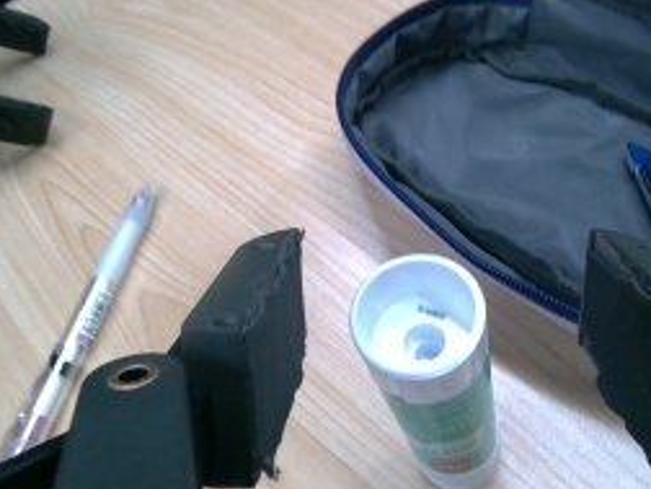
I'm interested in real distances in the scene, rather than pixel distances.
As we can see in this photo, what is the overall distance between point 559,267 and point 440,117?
0.092 metres

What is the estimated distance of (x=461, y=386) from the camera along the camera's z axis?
0.103 m

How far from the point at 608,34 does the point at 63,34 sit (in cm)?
35.2

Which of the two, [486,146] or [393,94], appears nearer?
[486,146]

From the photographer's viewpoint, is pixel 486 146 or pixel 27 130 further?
pixel 27 130

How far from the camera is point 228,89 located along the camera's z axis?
31.9 centimetres

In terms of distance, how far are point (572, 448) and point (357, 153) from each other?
12.2 cm

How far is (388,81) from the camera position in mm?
250

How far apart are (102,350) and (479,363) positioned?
182 mm

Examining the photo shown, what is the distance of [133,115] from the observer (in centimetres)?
32.9

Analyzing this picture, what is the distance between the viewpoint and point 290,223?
251mm

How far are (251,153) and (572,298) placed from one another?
6.72 inches

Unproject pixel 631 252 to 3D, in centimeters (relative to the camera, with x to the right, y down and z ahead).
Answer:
(4.8, 0.1, 8.3)

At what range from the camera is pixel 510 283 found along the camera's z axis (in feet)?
0.539

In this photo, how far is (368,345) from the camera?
0.333 ft

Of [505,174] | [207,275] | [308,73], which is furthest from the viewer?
[308,73]

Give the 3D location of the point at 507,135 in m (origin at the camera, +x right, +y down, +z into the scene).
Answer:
(0.077, -0.046, 0.230)

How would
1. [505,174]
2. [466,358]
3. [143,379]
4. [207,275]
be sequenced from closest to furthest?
[143,379] → [466,358] → [505,174] → [207,275]

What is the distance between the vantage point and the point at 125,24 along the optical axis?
1.284ft

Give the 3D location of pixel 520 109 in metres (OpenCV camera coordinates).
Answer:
(0.086, -0.059, 0.237)

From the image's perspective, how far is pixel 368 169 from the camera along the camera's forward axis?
7.89 inches

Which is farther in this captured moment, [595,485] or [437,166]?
[437,166]

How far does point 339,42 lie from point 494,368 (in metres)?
0.209
